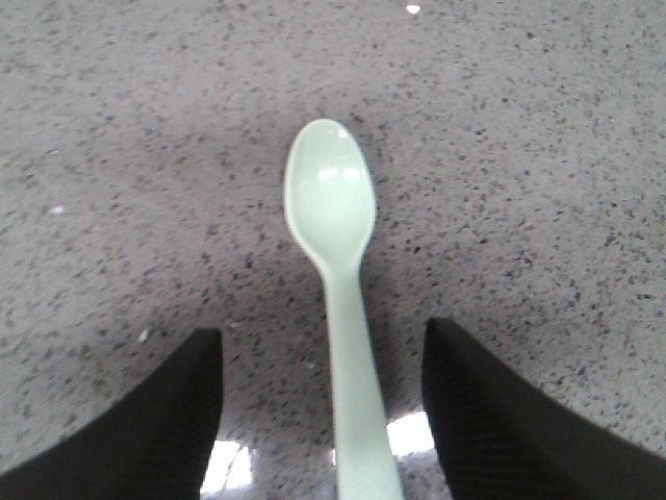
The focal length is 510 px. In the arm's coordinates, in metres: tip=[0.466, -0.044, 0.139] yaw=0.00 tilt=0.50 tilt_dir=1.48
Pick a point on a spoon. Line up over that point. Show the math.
Spoon: at (329, 195)
Going straight down, the gripper lands at: (310, 335)
Gap right in the picture ≈ 0.006 m
Gap up in the picture ≈ 0.048 m
Picture right, in the arm's axes = (cos(yaw), sin(yaw)) = (cos(0.00), sin(0.00)) = (1.000, 0.000)
Picture up, in the arm's axes = (-sin(yaw), cos(yaw)) = (0.000, 1.000)
Move = gap right × picture right + gap up × picture up = 0.006 × (1.000, 0.000) + 0.048 × (0.000, 1.000) = (0.006, 0.048) m
Target = tip + move = (0.466, -0.044) + (0.006, 0.048) = (0.472, 0.004) m
Distance to move = √(0.006² + 0.048²) = 0.048 m
Lined up already (within 0.02 m)? 0.048 ≥ 0.02, so no
